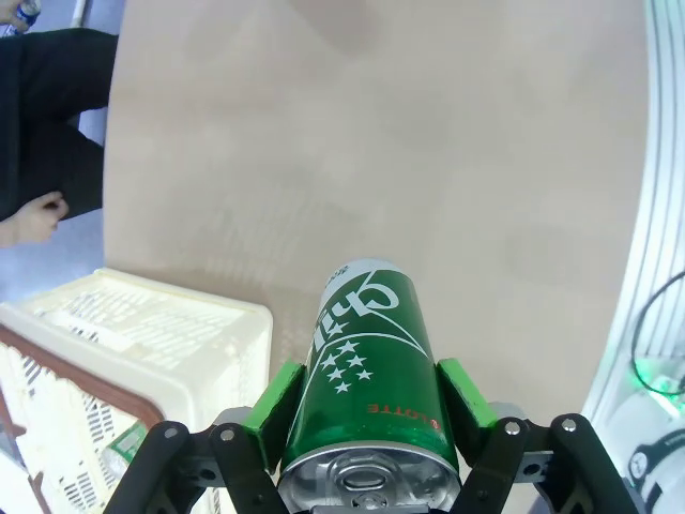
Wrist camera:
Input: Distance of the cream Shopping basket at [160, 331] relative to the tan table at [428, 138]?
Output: 295 millimeters
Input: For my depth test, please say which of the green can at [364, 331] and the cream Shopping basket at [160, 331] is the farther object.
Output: The cream Shopping basket
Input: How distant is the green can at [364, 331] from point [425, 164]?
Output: 247 millimeters
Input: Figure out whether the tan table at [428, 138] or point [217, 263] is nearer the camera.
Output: The tan table at [428, 138]
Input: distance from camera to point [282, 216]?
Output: 375 millimeters
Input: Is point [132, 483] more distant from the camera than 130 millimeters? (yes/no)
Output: No
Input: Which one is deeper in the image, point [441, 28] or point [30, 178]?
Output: Point [30, 178]
